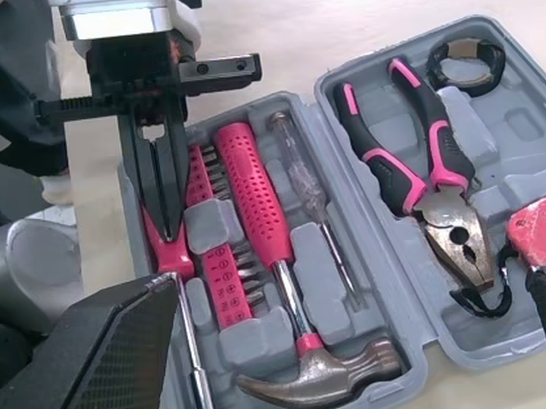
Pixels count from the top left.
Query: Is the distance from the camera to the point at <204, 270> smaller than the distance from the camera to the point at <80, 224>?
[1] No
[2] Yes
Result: 2
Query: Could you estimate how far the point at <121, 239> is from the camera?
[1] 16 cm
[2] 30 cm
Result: 2
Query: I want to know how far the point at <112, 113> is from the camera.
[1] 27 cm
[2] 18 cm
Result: 1
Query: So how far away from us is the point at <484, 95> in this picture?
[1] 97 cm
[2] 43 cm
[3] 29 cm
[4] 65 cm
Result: 3
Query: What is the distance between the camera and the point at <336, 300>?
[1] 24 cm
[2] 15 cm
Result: 1
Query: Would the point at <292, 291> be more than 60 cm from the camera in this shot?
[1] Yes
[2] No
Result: 2
